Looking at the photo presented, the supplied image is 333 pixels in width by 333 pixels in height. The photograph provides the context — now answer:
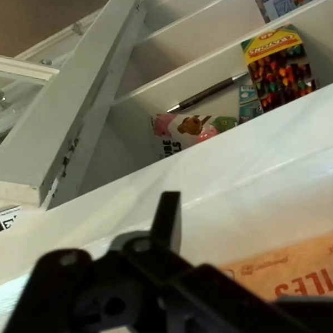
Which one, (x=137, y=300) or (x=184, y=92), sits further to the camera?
(x=184, y=92)

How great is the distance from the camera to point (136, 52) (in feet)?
2.842

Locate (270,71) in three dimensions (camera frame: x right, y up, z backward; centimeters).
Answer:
(12.9, 11.8, -49.2)

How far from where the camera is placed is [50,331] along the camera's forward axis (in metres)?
0.086

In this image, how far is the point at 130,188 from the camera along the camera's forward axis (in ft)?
0.943

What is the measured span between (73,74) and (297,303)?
54.1 centimetres

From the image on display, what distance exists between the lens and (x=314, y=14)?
538 millimetres

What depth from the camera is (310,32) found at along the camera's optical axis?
55.1 centimetres

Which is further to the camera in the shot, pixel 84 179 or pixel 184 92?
pixel 184 92

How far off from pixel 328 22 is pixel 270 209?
40.9cm

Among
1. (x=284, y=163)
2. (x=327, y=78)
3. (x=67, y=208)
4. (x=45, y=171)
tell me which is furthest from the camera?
(x=327, y=78)

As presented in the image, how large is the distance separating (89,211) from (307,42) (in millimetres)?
423

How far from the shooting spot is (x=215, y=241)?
25.8cm

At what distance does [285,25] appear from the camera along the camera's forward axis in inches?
21.32

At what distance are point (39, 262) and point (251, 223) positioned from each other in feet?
0.534

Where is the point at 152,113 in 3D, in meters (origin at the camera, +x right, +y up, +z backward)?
(-0.020, 0.084, -0.642)

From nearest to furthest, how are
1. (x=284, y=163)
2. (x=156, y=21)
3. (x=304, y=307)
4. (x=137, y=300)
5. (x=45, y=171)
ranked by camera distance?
1. (x=304, y=307)
2. (x=137, y=300)
3. (x=284, y=163)
4. (x=45, y=171)
5. (x=156, y=21)

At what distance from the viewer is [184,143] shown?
1.995ft

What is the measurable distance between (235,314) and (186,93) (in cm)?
55.9

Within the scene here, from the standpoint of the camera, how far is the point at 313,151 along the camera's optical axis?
21.7 cm

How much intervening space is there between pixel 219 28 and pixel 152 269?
30.98 inches

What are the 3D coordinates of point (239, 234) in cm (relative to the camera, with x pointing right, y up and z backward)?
(4.6, -4.3, -25.4)

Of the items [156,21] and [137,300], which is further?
[156,21]
